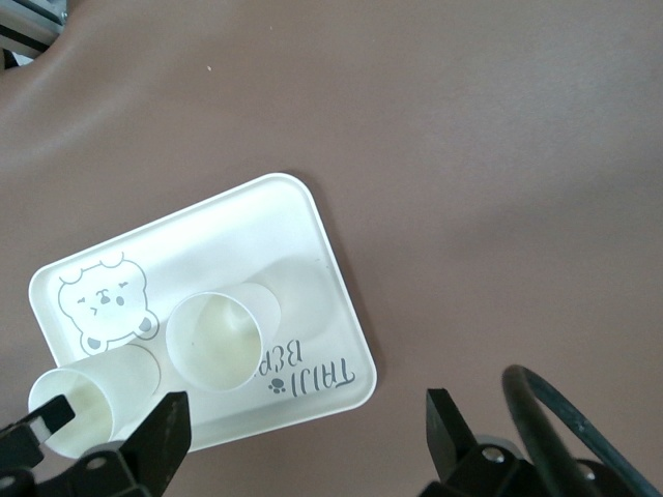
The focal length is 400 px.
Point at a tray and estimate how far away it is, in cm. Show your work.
Pixel: (259, 232)
Endpoints: (160, 220), (241, 437)
Size in pixels = √((241 - 160)² + (437 - 220)²) = 232 px
Real size ≈ 22.3 cm
Depth = focal length · real size / size in pixels = 400 · 22.3 / 232 = 38.4 cm
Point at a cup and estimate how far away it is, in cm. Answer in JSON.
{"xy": [220, 330], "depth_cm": 36.6}
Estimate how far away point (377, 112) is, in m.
0.336
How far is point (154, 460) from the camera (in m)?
0.120
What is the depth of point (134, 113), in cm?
37.0
